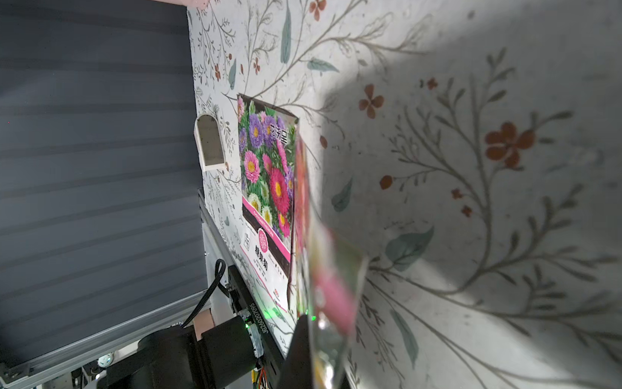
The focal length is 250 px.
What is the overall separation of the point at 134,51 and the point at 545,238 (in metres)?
0.500

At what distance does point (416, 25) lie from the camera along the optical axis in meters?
0.091

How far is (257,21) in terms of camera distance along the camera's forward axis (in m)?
0.188

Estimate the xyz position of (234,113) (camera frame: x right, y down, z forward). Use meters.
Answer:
(-0.080, -0.080, 0.266)

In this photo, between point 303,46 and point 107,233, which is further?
point 107,233

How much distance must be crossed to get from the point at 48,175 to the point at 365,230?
50.4 centimetres

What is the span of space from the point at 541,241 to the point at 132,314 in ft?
2.437

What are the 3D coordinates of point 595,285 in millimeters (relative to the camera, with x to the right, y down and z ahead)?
(75, 22, 66)

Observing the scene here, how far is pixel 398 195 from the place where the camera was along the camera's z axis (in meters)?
0.112

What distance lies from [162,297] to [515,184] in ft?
2.347

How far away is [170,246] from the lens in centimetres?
56.4

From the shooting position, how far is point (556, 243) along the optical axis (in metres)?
0.071

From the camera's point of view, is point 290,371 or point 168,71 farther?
point 168,71

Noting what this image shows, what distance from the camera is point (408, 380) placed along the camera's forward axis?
12.8 cm

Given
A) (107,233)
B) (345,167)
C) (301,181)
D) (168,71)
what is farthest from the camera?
(107,233)

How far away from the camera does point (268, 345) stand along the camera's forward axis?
292 millimetres

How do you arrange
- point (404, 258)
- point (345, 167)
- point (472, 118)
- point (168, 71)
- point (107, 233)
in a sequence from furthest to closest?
point (107, 233), point (168, 71), point (345, 167), point (404, 258), point (472, 118)

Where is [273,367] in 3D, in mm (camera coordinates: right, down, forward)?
(-41, 177, 288)

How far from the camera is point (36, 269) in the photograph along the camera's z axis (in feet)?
1.468

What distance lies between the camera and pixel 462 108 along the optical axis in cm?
8.4

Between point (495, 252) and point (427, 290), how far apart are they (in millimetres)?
33

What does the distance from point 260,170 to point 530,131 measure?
19.8 cm

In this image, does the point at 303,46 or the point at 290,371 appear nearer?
the point at 290,371
